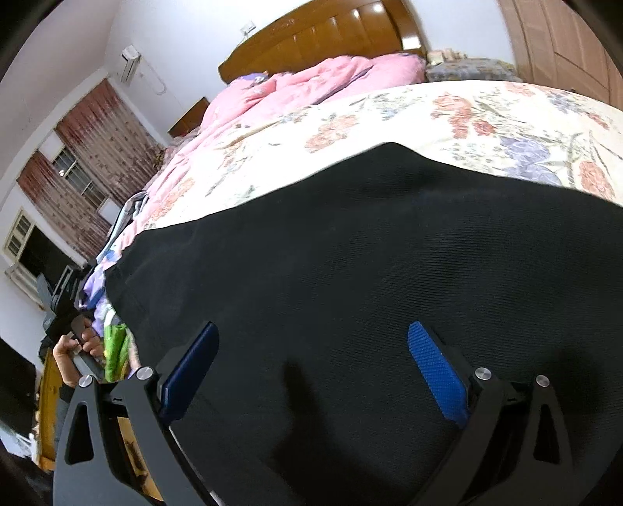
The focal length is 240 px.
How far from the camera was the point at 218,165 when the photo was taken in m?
0.557

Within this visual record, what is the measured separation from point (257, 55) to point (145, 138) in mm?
3174

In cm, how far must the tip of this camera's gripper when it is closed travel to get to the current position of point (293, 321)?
3.3

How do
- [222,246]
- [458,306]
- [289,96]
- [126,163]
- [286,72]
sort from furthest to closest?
1. [126,163]
2. [286,72]
3. [289,96]
4. [222,246]
5. [458,306]

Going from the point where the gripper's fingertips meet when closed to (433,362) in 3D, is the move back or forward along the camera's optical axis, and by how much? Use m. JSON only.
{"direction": "back", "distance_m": 0.049}

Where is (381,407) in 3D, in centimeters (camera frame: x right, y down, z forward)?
(3.4, 7.5, 10.1)

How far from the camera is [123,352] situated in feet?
1.296

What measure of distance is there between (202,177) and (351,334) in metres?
0.579

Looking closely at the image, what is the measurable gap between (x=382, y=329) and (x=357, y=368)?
1.00 inches

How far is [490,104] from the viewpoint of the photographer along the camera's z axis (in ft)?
0.637

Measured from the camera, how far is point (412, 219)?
0.478 ft

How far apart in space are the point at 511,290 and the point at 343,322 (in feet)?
0.323

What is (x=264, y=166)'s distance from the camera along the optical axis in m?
0.365

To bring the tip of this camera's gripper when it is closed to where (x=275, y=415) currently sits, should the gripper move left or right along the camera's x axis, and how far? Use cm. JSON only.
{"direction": "left", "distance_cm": 2.5}

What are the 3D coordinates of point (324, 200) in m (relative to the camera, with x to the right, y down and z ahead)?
(0.009, -0.050, 0.201)

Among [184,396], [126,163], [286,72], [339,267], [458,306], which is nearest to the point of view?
[184,396]

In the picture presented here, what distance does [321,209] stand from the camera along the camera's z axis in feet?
0.673

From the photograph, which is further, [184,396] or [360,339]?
[360,339]

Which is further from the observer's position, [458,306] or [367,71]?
[367,71]

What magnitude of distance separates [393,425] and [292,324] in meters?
0.092

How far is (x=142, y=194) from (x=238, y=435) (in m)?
1.156

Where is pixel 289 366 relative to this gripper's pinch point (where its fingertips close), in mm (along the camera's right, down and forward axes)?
(-16, 32, 11)

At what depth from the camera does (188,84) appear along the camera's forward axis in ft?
6.792

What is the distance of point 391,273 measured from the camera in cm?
13.7

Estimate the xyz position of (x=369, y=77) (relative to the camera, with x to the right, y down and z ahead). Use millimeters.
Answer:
(254, -820, 839)

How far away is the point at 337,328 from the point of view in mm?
139

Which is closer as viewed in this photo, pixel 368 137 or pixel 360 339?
pixel 360 339
